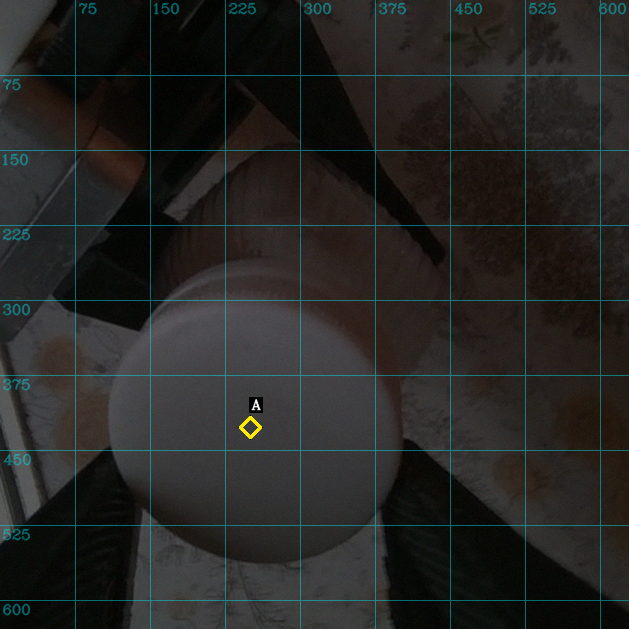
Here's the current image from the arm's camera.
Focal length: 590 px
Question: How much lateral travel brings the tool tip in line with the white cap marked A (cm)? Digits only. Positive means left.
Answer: 0.1

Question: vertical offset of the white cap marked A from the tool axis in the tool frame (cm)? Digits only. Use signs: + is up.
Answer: 1.7

